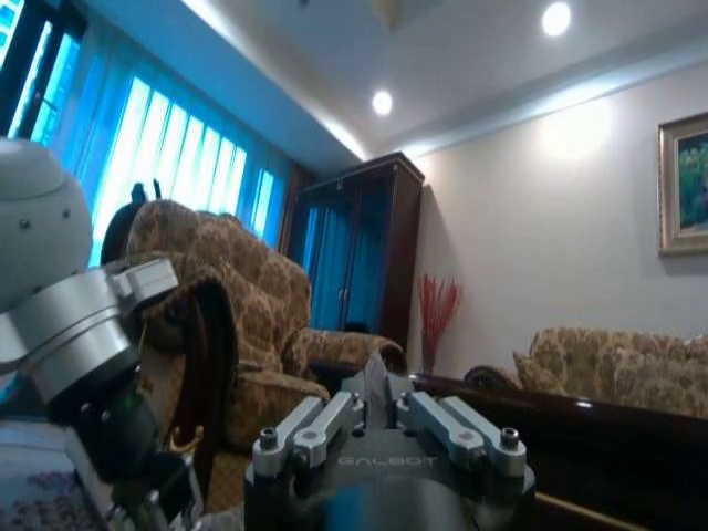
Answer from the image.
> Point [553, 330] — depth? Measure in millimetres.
2176 mm
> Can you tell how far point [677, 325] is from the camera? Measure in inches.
79.0 in
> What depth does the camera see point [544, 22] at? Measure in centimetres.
248.9 cm
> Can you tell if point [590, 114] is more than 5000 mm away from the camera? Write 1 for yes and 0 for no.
0
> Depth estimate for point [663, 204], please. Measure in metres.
2.174 m
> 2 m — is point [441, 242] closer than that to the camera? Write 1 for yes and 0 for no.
0
